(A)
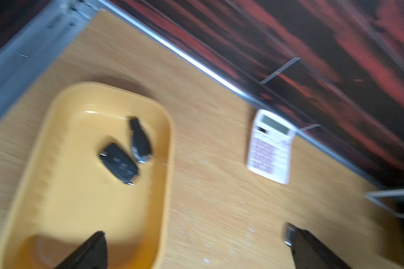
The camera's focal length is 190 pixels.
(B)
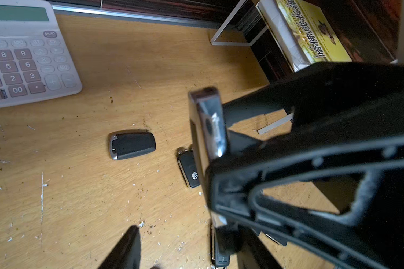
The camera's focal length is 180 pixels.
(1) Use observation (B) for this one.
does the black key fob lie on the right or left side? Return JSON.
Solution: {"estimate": "left"}
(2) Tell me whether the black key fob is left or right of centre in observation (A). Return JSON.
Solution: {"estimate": "left"}
